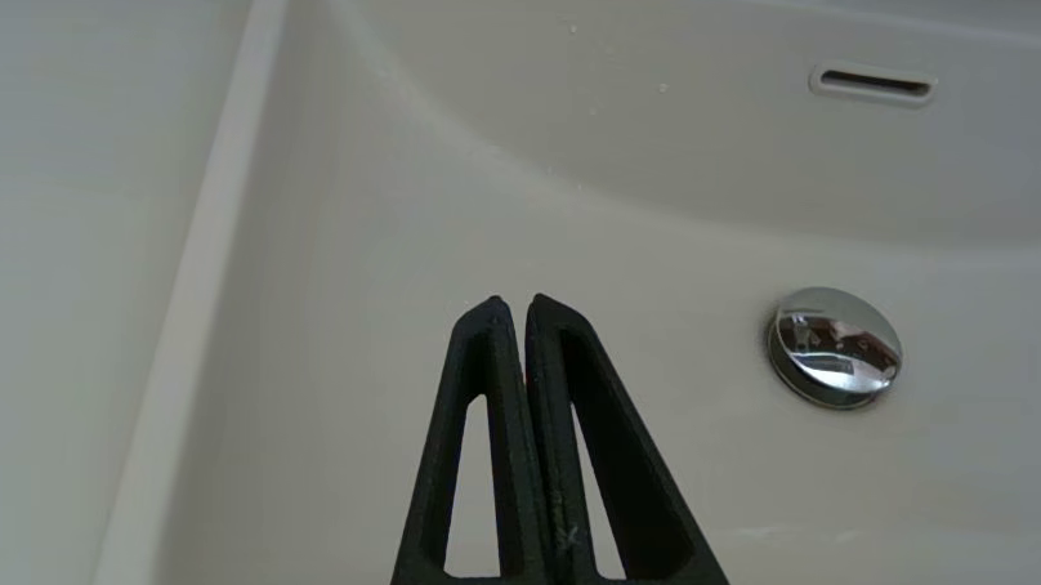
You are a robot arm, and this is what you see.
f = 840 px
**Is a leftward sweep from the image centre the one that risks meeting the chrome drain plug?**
no

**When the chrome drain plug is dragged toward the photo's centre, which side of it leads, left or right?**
left

